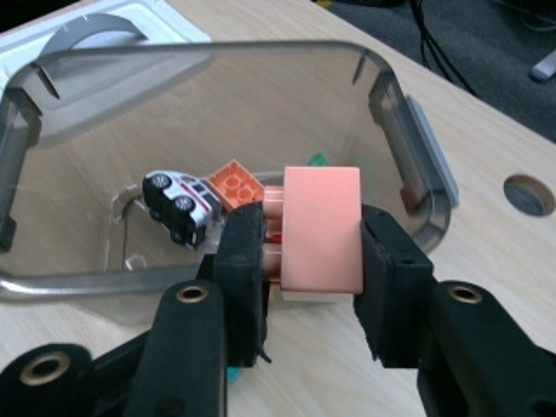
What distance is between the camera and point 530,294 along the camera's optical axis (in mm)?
311

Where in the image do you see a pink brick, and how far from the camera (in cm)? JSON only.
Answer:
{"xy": [324, 226], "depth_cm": 9.8}

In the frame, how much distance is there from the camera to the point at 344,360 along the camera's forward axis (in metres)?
0.275

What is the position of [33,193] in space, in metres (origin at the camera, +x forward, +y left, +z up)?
(0.224, 0.147, 0.009)

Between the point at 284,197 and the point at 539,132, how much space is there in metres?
1.523

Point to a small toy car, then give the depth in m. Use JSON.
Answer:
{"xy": [183, 204], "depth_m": 0.278}

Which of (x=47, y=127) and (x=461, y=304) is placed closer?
(x=461, y=304)

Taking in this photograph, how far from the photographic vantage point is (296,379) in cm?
26.6

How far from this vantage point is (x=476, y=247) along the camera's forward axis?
33.1cm

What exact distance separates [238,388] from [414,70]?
393 millimetres

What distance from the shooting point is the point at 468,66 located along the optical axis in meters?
1.459

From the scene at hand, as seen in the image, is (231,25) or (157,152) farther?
(231,25)

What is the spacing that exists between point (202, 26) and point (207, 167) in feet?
0.718

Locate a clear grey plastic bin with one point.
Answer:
(2, 164)

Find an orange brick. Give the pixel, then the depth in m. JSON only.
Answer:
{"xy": [237, 185], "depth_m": 0.323}

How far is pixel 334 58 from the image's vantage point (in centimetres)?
25.9

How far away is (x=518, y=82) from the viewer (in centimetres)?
143.0

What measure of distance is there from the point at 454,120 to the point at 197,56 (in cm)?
29.2

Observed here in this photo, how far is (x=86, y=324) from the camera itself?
0.904 feet

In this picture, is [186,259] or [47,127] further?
[186,259]

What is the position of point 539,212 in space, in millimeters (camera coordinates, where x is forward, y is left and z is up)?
(364, -251, -4)
